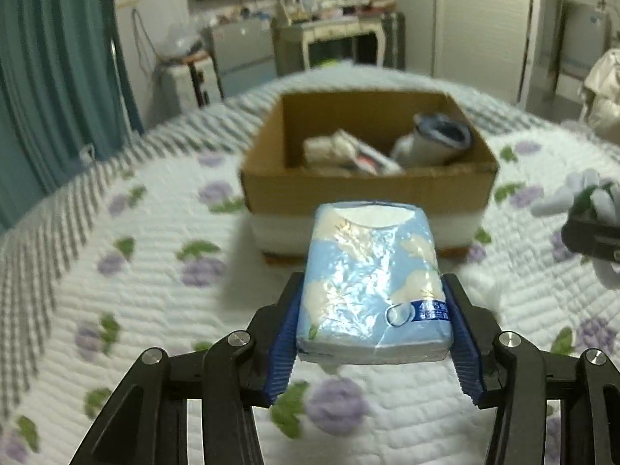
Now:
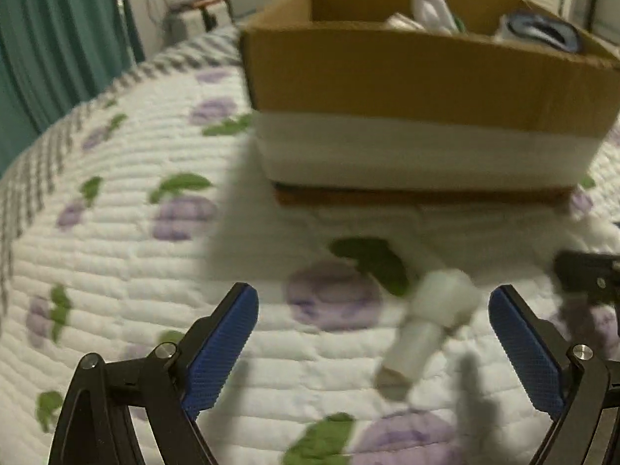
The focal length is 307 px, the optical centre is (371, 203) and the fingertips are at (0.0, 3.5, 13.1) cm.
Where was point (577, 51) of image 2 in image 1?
[468, 146]
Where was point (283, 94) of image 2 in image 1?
[267, 203]
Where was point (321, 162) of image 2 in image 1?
[289, 241]
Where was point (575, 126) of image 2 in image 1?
[447, 211]
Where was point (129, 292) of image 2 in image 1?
[168, 319]
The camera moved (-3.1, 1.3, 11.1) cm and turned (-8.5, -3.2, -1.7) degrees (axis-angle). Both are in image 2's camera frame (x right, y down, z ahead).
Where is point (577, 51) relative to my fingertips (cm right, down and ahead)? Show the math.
In image 1: (468, 146)
Lens distortion: too large to triangulate
Depth ≈ 16.1 cm
Right of the camera ≈ 14.6 cm
Down from the camera ≈ -10.8 cm
From the fingertips = (right, down, depth) − fingertips = (14.6, -10.8, 16.1) − (0.0, 3.5, 13.1) = (14.6, -14.3, 3.0) cm
Between the fingers? no
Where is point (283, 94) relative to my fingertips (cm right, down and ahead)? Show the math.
In image 1: (267, 203)
Lens distortion: too large to triangulate
Depth ≈ 12.4 cm
Right of the camera ≈ -3.9 cm
Down from the camera ≈ -4.7 cm
From the fingertips = (right, down, depth) − fingertips = (-3.9, -4.7, 12.4) − (0.0, 3.5, 13.1) = (-3.9, -8.2, -0.7) cm
Between the fingers? no
